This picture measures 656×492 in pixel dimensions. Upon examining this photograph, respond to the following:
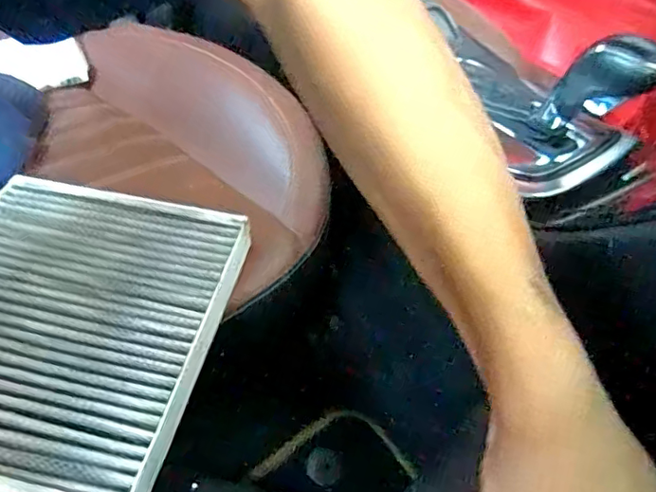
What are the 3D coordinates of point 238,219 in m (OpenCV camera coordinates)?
(-0.071, -0.021, 0.429)

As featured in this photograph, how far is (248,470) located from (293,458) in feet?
0.161

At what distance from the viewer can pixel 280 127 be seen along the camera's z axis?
520 millimetres

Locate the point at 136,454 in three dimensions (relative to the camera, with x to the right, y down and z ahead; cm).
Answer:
(-11.0, 11.9, 30.8)

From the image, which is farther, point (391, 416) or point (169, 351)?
point (391, 416)

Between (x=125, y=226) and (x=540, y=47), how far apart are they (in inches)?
21.42

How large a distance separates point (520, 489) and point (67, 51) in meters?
0.688

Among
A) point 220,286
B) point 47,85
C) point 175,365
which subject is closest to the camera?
point 175,365

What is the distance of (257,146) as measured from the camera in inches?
21.12

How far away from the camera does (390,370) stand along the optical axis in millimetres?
614

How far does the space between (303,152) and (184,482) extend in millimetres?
357

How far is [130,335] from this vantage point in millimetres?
359

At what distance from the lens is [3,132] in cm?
52.3

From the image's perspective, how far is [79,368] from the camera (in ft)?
1.113

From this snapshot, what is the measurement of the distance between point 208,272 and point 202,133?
0.782 ft

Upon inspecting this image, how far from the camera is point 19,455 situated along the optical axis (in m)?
0.300

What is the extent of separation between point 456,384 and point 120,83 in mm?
530

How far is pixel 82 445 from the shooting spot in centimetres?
30.9

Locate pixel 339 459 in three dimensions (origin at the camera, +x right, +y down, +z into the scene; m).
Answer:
(0.013, 0.231, 0.584)

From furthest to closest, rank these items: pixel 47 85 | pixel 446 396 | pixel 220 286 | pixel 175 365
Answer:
pixel 47 85 > pixel 446 396 > pixel 220 286 > pixel 175 365

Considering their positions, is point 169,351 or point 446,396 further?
point 446,396

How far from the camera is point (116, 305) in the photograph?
37.4 centimetres
